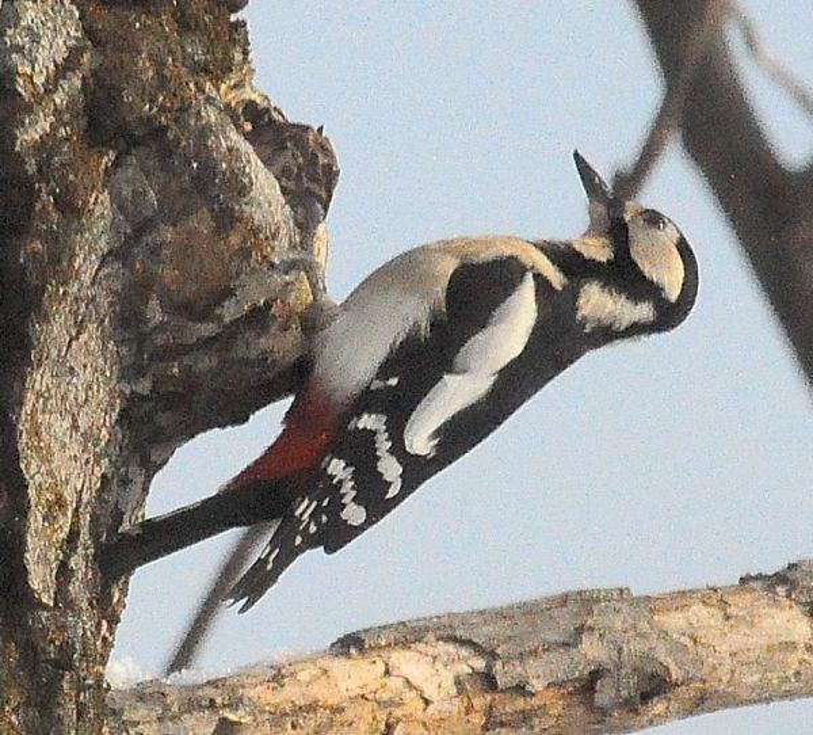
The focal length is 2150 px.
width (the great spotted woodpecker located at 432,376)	6.1cm
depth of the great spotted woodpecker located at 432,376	66.3cm
